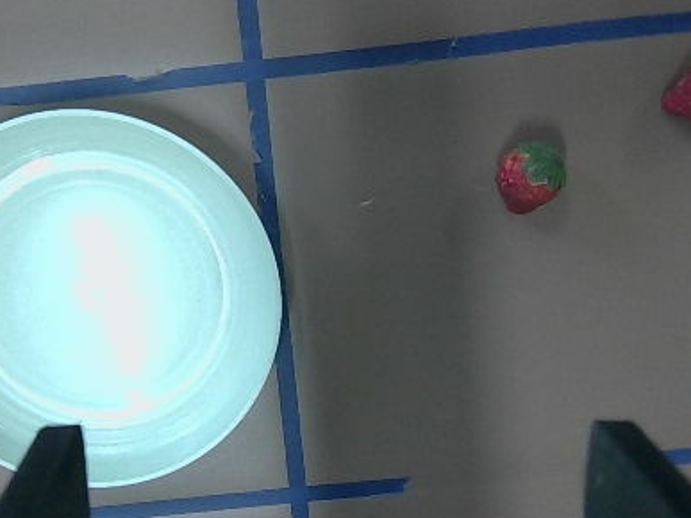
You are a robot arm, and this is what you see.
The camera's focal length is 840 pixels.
Question: Looking down the gripper's axis, how far ahead of the tips is the plate at (84, 279)? Tell me briefly.
Answer: 27 centimeters from the fingertips.

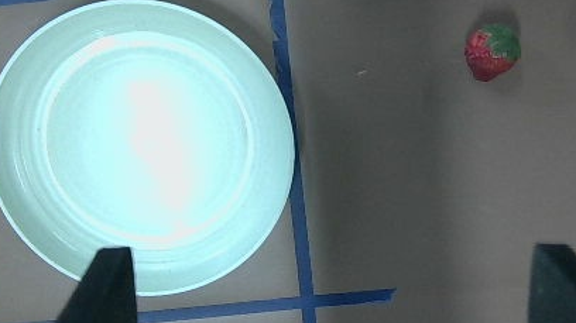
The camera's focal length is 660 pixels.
Question: Looking down the gripper's axis, how far ahead of the tips is the plate at (139, 134)? Tell me briefly.
Answer: 27 centimeters from the fingertips.

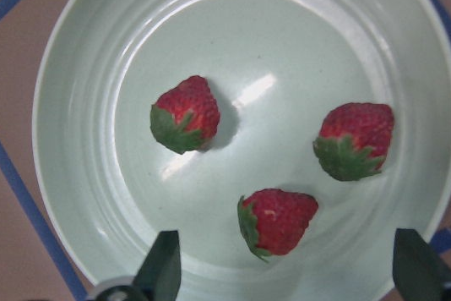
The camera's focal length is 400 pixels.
Question: Looking down the gripper's axis, how far ahead of the tips is the plate at (295, 34)? Tell me briefly.
Answer: 4 centimeters from the fingertips.

